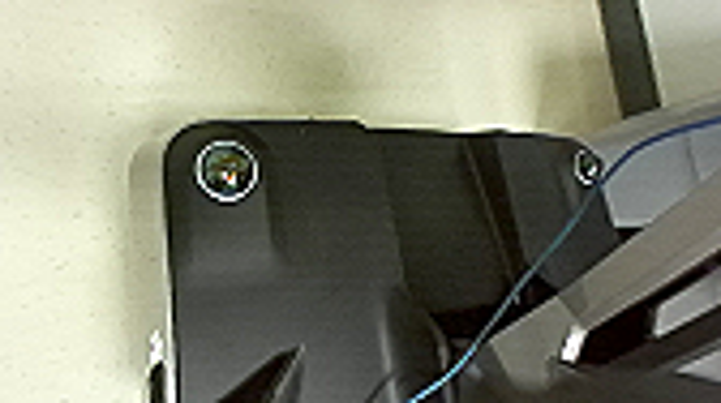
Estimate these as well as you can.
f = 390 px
is the camera less than 100 cm away from the spot at pixel (75, 186) Yes
Give me the depth of the spot at pixel (396, 49). Use centimetres. Approx. 85.5 cm
Now find how far the spot at pixel (396, 49) is from the spot at pixel (396, 366). Use centimetres. Approx. 68.9 cm
From this vantage point, how far off is the spot at pixel (27, 27), in centimetres? Approx. 56.6 cm
Who is nearer to the camera, the spot at pixel (512, 57) or the spot at pixel (654, 302)? The spot at pixel (654, 302)
